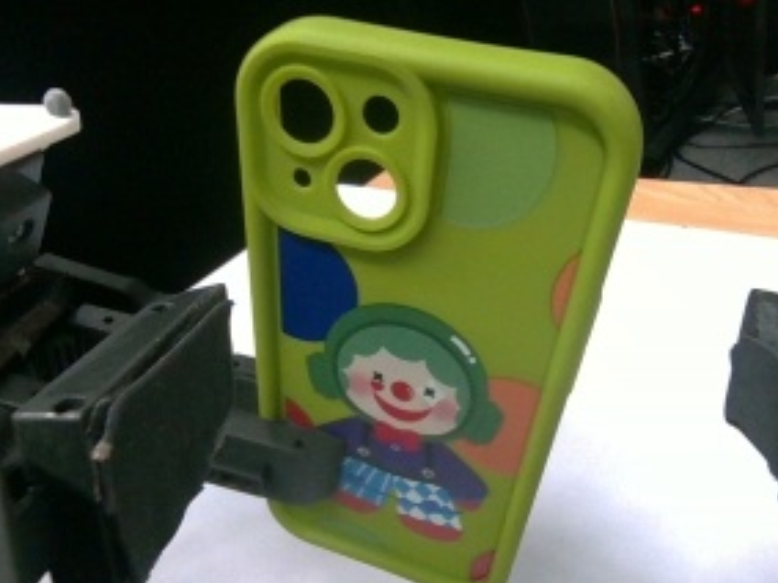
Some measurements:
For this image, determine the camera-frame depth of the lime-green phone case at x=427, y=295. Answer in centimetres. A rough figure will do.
Roughly 12cm
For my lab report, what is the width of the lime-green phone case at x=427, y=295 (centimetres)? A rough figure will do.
Roughly 7cm
